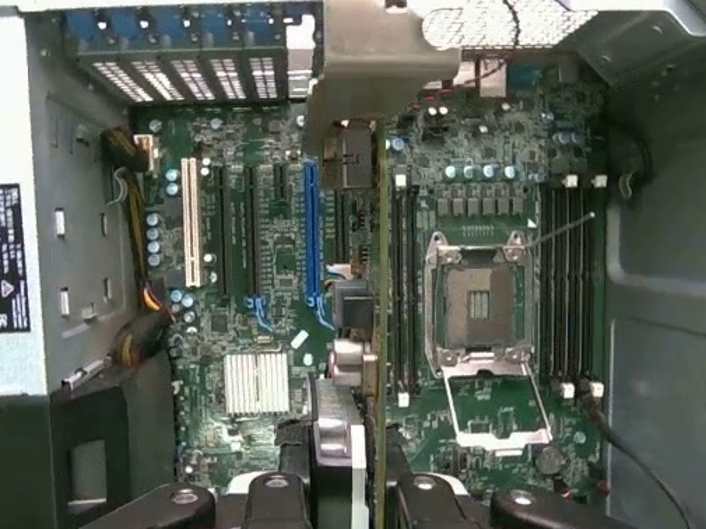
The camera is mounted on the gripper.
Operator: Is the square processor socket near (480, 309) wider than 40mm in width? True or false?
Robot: true
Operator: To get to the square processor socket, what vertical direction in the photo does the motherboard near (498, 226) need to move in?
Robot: down
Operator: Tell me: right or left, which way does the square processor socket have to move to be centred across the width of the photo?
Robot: left
